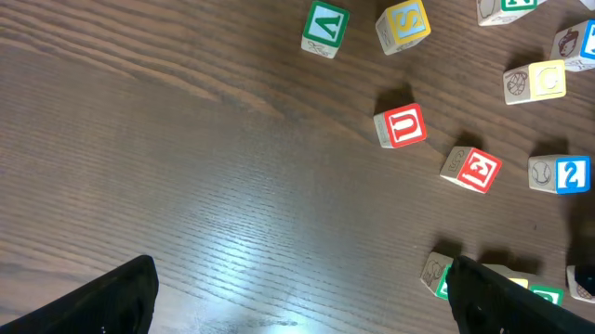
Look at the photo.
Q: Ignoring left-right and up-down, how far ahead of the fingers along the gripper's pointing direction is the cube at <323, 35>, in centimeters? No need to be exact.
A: Depth-wise, along the approach, the cube at <323, 35> lies in front of the fingers by 18 cm.
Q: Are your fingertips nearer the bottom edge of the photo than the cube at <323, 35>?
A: Yes.
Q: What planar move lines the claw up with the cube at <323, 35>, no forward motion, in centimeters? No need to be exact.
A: The planar move that aligns the end effector with the cube at <323, 35> is 2 cm to the right and 6 cm up.
